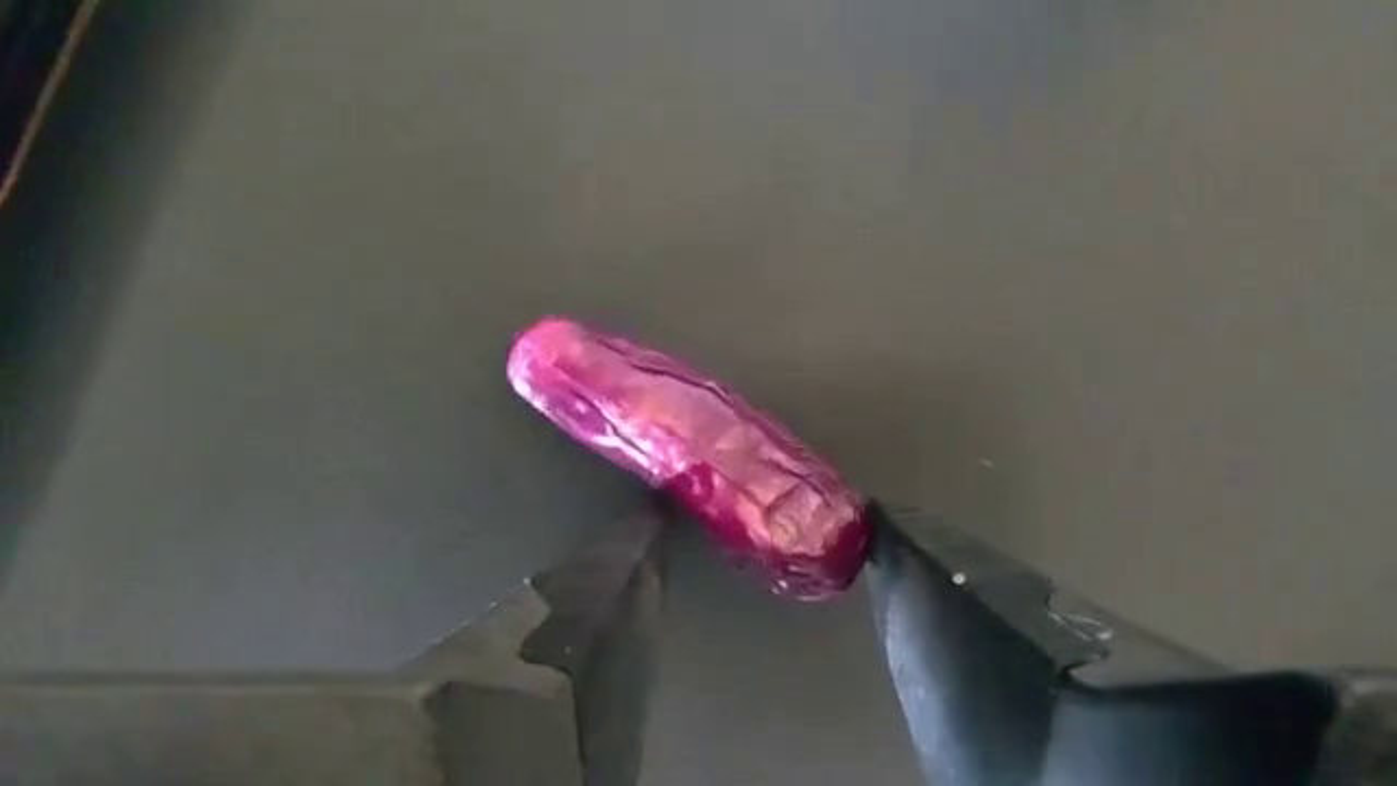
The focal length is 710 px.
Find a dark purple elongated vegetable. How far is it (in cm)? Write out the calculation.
Pixel: (679, 437)
Opposite edges: (534, 323), (861, 571)
Apparent span = √((861 − 534)² + (571 − 323)²) = 410 px
Actual span ≈ 5.7 cm
Depth = focal length × actual span / apparent span = 710 × 5.7 / 410 = 9.9 cm
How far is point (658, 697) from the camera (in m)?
0.112
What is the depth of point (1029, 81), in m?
0.116
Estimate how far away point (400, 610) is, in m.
0.102
